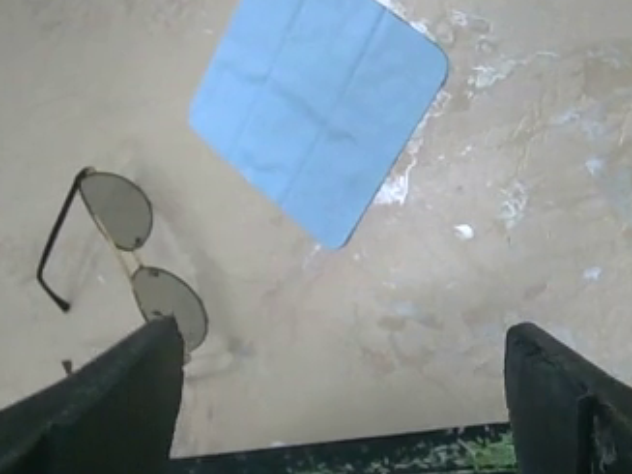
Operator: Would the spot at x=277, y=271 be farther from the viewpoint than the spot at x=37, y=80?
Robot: No
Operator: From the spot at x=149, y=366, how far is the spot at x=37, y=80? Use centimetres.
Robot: Roughly 50.2 centimeters in a straight line.
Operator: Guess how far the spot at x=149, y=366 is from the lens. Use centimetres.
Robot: Around 13.0 centimeters.
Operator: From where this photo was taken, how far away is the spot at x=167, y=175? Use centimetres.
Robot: About 52.3 centimeters.
